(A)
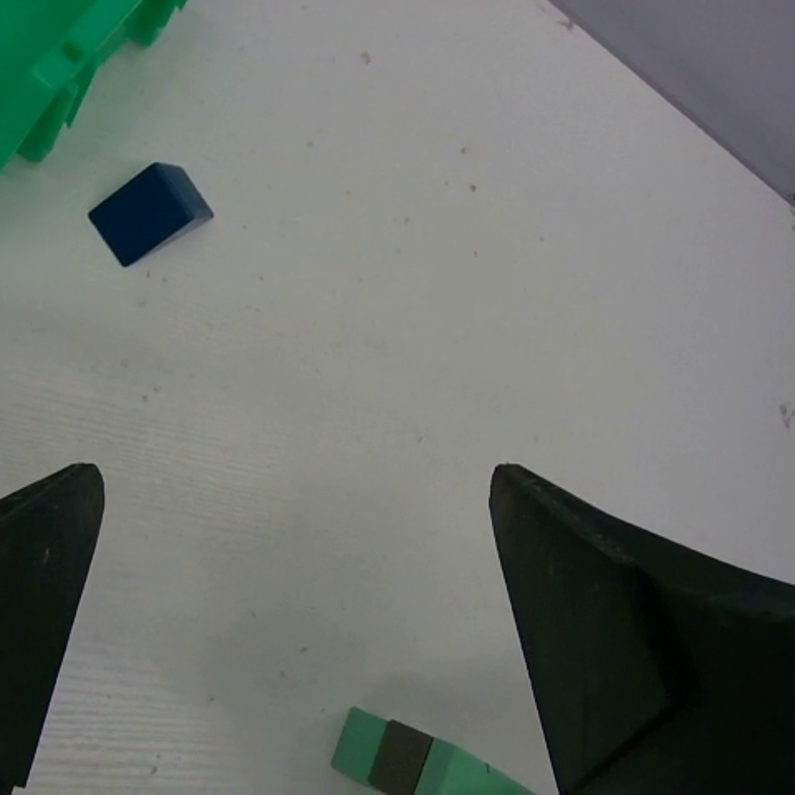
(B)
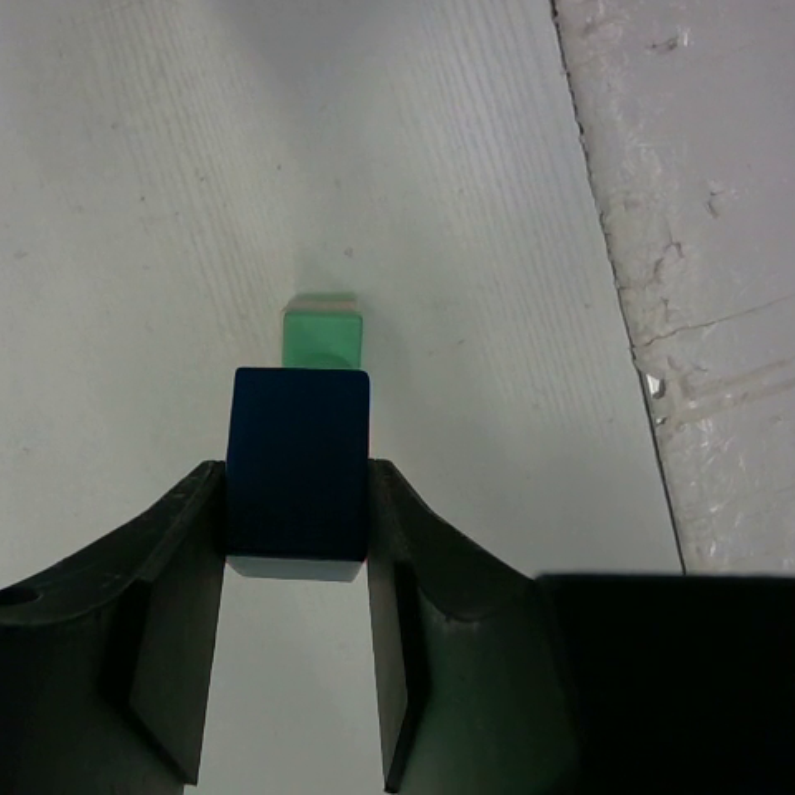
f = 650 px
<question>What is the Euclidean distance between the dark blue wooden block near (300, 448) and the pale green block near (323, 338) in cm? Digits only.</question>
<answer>10.4</answer>
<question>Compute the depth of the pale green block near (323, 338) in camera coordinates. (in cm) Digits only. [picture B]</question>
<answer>23.8</answer>
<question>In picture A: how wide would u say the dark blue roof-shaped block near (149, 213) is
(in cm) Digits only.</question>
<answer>3.0</answer>
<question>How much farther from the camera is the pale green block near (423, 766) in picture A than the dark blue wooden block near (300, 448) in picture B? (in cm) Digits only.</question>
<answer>13.4</answer>
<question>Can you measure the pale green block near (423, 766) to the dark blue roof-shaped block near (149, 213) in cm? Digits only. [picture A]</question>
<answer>26.9</answer>
